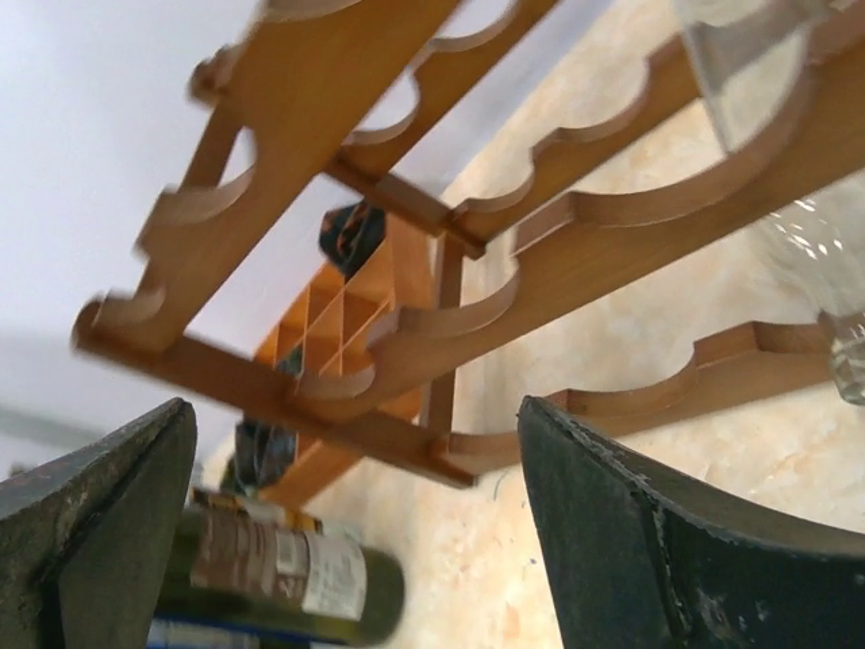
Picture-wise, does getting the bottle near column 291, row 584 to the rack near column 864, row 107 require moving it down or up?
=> Up
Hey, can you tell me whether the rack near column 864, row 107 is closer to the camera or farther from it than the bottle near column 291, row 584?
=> Closer
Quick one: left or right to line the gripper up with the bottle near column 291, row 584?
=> Left
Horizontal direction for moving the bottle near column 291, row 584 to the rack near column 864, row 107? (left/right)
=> Right
